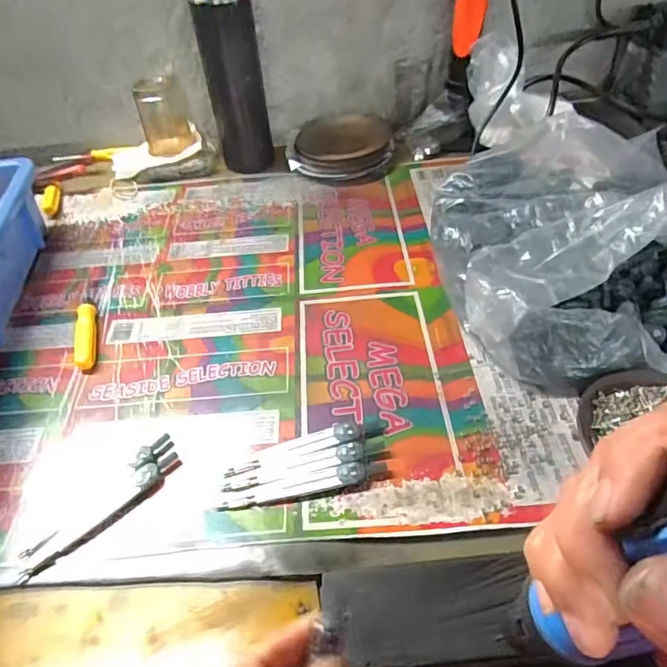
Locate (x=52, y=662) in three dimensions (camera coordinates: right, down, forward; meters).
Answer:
(-0.153, 0.179, 0.280)

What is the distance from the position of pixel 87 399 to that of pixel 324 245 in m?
0.267

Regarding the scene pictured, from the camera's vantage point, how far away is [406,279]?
488mm

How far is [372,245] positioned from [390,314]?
102 millimetres

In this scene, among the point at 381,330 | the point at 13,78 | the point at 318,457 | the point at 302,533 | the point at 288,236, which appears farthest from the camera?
the point at 13,78

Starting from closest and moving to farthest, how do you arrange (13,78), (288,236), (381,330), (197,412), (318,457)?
(318,457) → (197,412) → (381,330) → (288,236) → (13,78)

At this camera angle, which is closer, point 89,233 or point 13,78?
point 89,233

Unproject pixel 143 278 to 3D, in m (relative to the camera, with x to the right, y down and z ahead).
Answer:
(-0.190, -0.055, 0.513)

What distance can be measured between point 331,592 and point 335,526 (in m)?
0.041

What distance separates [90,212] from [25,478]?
0.352m

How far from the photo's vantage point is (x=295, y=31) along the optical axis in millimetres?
628

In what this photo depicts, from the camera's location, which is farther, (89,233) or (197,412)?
(89,233)

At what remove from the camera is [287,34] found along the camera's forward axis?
62.8 cm

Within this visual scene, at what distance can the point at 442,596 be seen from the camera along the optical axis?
0.285 meters

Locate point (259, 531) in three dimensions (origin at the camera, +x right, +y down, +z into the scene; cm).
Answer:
(-4.6, 12.3, 31.8)

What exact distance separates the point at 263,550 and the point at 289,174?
0.461m

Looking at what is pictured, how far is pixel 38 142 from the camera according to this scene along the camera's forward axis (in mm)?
706

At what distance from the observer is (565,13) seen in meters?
0.627

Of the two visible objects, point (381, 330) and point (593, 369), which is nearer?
point (593, 369)

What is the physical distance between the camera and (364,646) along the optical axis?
26.9 cm

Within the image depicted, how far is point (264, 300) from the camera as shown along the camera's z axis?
0.480 metres

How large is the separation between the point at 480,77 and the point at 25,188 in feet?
1.679

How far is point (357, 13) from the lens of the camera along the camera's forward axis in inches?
24.56
